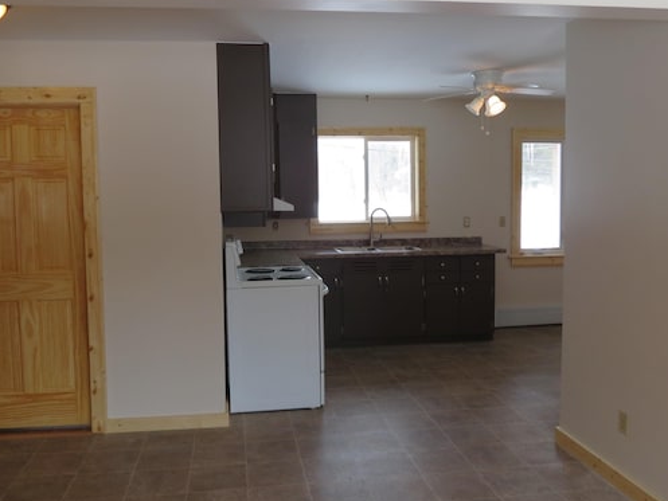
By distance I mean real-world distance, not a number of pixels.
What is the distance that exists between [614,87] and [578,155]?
1.34ft

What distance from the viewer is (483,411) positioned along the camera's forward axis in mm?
3952

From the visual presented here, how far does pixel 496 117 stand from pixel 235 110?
345 cm

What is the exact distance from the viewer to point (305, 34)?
3.37 metres

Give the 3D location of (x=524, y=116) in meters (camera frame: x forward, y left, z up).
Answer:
(6.18, -2.03, 1.43)

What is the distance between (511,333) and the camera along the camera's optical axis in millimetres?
6058

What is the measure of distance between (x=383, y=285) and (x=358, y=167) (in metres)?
1.32

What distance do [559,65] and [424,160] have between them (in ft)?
6.16

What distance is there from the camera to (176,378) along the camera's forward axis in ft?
12.1

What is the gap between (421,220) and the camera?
6.08 m

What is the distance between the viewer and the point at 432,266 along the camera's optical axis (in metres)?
5.54

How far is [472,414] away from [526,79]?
2867 millimetres

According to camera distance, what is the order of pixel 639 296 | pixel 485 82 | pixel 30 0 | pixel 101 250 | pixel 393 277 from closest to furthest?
pixel 30 0, pixel 639 296, pixel 101 250, pixel 485 82, pixel 393 277

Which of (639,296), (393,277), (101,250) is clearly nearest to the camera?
(639,296)

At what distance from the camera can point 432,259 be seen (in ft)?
18.2

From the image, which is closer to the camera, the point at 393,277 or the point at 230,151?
the point at 230,151

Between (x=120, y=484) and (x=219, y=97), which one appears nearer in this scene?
(x=120, y=484)

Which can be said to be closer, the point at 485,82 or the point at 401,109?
the point at 485,82

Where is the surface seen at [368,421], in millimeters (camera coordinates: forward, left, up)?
(3800, -226, -1110)

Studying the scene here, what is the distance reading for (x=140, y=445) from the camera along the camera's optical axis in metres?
3.47

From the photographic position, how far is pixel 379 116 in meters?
5.93

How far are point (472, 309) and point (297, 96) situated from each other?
8.69ft

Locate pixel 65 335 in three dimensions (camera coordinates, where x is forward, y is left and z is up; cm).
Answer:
(369, 172, -54)
